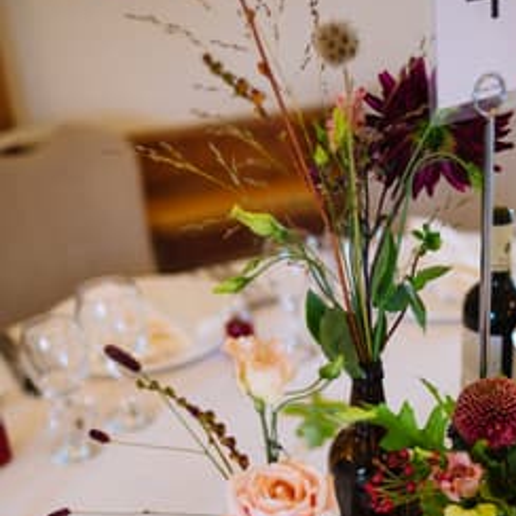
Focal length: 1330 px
Need the camera-distance difference: the wine glass at (121, 330) minus the spot at (197, 512). Answer in a sentence.
Measured from the camera, the wine glass at (121, 330) sits behind the spot at (197, 512) by 28 centimeters.
which one closer to camera, the spot at (366, 330) or the spot at (113, 337)? Answer in a sentence.
Between the spot at (366, 330) and the spot at (113, 337), the lens is nearest to the spot at (366, 330).
In this picture, how far from the camera is the spot at (127, 449)? Answer in a sentence.
The estimated depth of the spot at (127, 449) from the camera is 167 centimeters.
How distant is the spot at (113, 337) from the spot at (366, 330)? Answer in a sentence.
Between the spot at (366, 330) and the spot at (113, 337), the distance is 68 centimeters.
